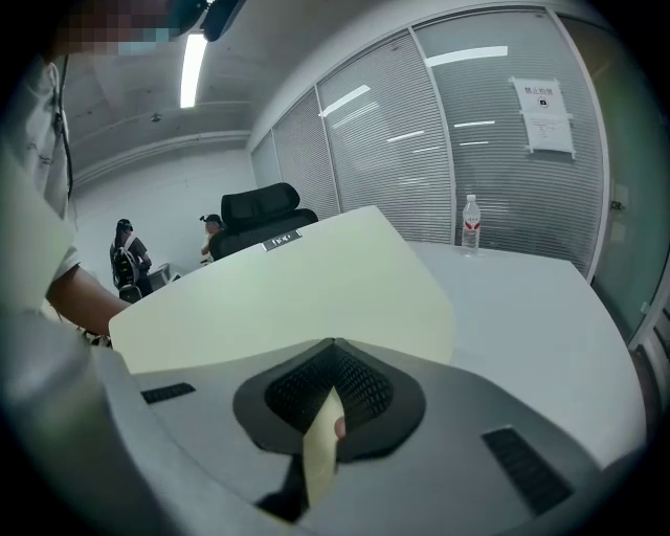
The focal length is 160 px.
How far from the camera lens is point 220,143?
2181 millimetres

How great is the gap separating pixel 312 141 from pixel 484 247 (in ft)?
6.111

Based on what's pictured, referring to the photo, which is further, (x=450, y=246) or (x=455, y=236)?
(x=455, y=236)

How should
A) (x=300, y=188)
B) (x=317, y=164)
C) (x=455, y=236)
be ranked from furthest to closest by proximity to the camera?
(x=300, y=188) → (x=317, y=164) → (x=455, y=236)

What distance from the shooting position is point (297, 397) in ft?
0.228

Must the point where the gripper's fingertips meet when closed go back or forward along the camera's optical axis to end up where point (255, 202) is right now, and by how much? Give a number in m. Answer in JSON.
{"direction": "forward", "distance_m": 0.512}

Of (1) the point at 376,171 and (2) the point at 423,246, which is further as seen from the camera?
(1) the point at 376,171

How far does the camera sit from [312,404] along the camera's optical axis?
3.12 inches

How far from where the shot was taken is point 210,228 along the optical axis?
1.657m

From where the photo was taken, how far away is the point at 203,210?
7.483 feet

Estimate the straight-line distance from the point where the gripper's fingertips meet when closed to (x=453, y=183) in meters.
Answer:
1.202

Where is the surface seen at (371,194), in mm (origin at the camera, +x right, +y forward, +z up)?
(299, 1297, 618)

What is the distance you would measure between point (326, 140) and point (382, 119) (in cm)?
62.6

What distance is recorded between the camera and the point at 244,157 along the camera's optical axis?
99.05 inches

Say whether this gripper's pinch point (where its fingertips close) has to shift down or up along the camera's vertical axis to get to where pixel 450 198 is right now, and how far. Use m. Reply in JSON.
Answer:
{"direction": "up", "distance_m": 0.502}

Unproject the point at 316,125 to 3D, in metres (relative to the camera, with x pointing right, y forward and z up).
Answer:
(-0.208, 1.325, 1.456)

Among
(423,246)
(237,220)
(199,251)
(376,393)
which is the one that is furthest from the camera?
(199,251)

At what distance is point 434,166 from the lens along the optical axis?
0.866 m

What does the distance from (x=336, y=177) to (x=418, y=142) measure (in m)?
0.825

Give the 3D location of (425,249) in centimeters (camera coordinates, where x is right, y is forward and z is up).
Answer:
(39.0, 64.2, 6.8)

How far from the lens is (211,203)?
92.32 inches

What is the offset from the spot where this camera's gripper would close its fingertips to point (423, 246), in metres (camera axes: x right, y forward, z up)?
(0.409, 0.574, 0.139)

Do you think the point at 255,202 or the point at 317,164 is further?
the point at 317,164

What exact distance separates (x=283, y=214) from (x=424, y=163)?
994mm

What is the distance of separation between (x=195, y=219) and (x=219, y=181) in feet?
2.688

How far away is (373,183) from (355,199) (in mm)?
241

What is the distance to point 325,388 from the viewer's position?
91mm
